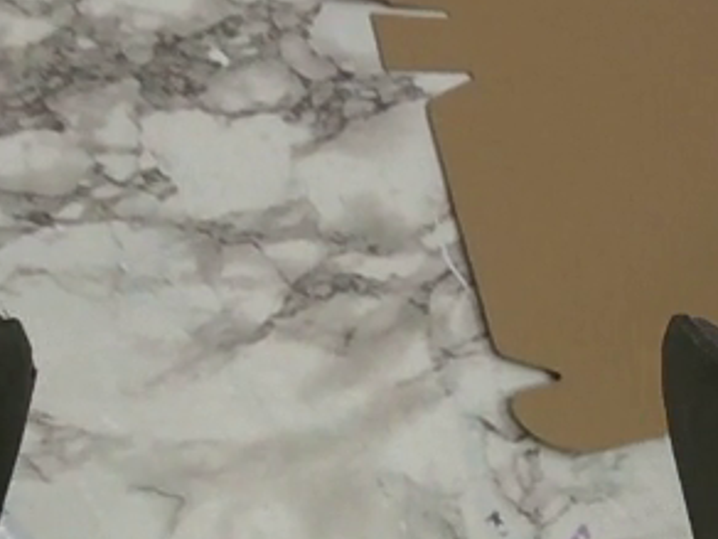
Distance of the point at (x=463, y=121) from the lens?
~0.437 metres
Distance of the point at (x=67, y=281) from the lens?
~0.338 metres
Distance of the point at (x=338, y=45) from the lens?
~0.418 metres
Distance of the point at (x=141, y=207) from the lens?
~0.357 metres
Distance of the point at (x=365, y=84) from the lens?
~0.419 metres
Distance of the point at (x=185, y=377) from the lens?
~0.347 metres
